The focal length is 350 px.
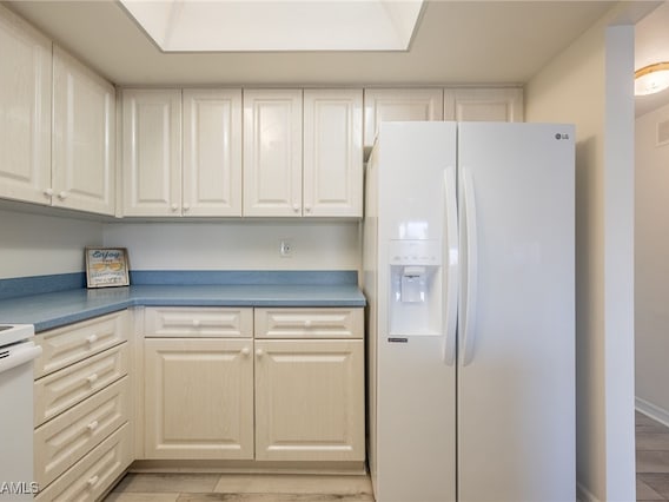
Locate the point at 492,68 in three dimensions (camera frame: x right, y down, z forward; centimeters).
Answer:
(84, -97, 184)

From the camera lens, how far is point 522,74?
1907mm

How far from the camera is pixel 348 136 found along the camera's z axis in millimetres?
1995

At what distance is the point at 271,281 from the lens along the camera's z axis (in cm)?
230

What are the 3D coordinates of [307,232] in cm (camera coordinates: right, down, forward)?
(-18, -12, 232)

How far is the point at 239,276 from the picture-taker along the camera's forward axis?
2.31m

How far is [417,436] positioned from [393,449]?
0.12 metres

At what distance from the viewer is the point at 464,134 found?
145cm

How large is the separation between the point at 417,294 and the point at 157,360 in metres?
1.31

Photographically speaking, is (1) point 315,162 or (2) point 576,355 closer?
(2) point 576,355

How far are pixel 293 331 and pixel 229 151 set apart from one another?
3.62 ft

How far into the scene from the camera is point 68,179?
1.65 m

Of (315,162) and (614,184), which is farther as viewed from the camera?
(315,162)

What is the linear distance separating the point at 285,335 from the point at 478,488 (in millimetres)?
1064

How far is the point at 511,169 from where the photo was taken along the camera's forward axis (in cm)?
145

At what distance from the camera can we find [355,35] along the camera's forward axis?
1648mm

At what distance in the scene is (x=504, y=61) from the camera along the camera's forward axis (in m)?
1.78

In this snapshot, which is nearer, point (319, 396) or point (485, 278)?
point (485, 278)

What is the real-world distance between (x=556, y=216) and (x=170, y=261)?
87.4 inches

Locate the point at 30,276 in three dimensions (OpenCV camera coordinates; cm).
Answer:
(-158, 13, 179)

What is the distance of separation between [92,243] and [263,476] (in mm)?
1759
